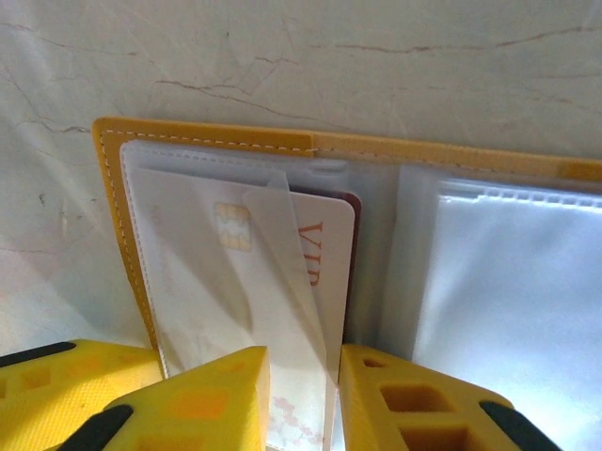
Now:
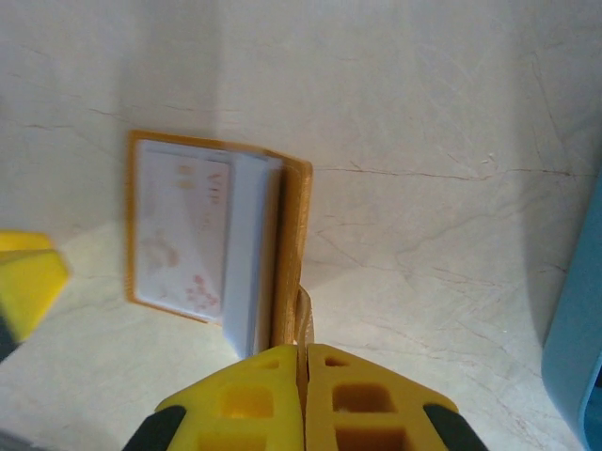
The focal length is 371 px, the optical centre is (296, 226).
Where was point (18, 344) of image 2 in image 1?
moved
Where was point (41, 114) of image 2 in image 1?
[79, 104]
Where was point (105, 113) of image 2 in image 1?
[197, 87]
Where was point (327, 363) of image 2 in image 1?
on the gripper
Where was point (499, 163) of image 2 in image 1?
out of view
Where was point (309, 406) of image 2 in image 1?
on the gripper
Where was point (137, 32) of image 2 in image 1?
out of view
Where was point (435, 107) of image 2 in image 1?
out of view
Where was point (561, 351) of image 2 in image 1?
out of view
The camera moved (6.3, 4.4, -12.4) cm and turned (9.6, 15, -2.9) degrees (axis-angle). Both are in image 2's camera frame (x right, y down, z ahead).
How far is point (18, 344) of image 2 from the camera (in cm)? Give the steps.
Same point in image 1: it moved, so can't triangulate
Estimated depth ≈ 14.6 cm
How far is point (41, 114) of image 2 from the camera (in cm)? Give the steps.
Same point in image 1: (79, 104)
Lens distortion: small
Corrected for the turn = (79, 104) rotated by (-9.6, -15, 2.9) degrees = (-56, 137)
Parallax in x = -56 - 41 = -97 px
Pixels from centre = -56 - 296 = -352 px
Depth = (focal length · move right - pixels from centre · move ahead) / parallax = (371 · 6.3 - (-352) · (-12.4)) / (-97) = (2337.3 - 4364.8) / (-97) = -2027.5 / (-97) = 20.9 cm
